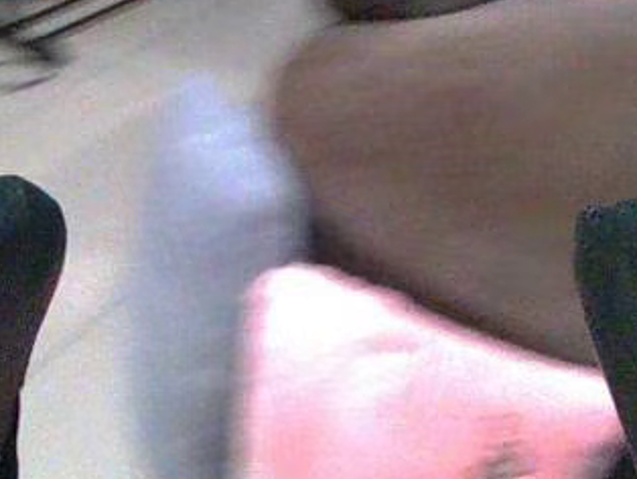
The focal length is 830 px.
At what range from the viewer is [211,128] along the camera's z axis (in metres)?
0.702

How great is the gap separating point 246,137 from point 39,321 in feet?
2.022

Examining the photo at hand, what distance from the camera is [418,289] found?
0.583 m

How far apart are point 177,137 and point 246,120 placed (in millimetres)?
68

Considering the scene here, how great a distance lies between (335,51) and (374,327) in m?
0.347

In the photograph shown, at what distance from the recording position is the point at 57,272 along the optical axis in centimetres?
9.9

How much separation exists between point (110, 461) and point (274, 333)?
1.314 feet

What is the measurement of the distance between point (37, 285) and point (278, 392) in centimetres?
51.0

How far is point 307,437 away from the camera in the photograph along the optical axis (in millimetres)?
567

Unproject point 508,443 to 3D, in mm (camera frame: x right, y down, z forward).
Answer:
(109, 117, 502)

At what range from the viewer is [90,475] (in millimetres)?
895

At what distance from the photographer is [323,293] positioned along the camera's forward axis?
23.77 inches

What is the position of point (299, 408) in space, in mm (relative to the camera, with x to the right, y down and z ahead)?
(-14, 114, 575)

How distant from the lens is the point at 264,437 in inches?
23.49

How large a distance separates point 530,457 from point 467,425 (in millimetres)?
39

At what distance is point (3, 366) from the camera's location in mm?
79

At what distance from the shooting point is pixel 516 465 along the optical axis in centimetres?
49.9

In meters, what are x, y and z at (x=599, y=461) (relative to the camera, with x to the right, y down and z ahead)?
(0.160, 0.126, 0.498)
